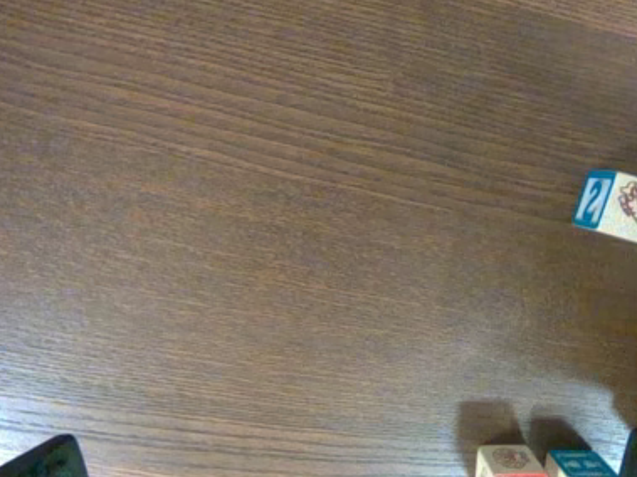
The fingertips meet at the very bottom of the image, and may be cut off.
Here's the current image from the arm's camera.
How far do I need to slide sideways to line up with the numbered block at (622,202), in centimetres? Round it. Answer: right: 13 cm
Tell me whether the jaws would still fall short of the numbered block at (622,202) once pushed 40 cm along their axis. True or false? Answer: false
